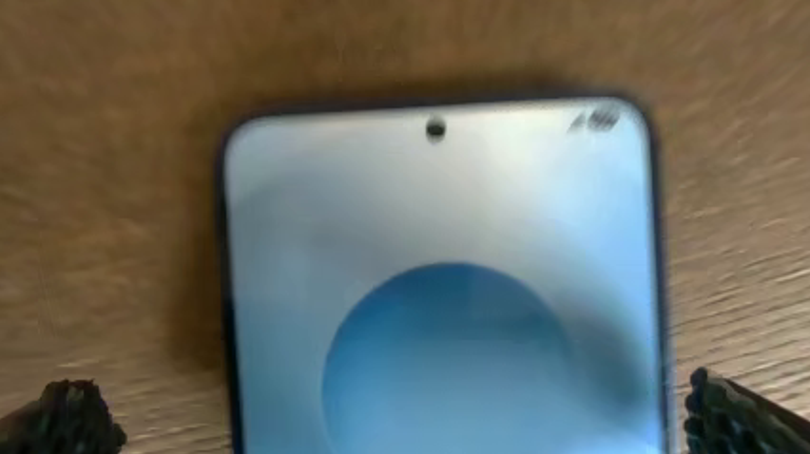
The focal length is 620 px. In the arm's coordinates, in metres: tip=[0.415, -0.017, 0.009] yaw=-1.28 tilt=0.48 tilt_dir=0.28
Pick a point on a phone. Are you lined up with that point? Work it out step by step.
Phone: pixel (447, 340)
Where the gripper would land: (397, 400)
Gap right in the picture ≈ 0.008 m
Gap up in the picture ≈ 0.010 m
Picture right, in the arm's axes = (cos(yaw), sin(yaw)) = (cos(-1.28), sin(-1.28)) = (0.287, -0.958)
Picture up, in the arm's axes = (-sin(yaw), cos(yaw)) = (0.958, 0.287)
Move = gap right * picture right + gap up * picture up = 0.008 * (0.287, -0.958) + 0.010 * (0.958, 0.287) = (0.012, -0.005) m
Target = tip + move = (0.415, -0.017) + (0.012, -0.005) = (0.427, -0.022) m
Distance to move = sqrt(0.012^2 + (-0.005)^2) = 0.013 m
Lined up (within 0.02 m)? 0.013 < 0.02, so yes
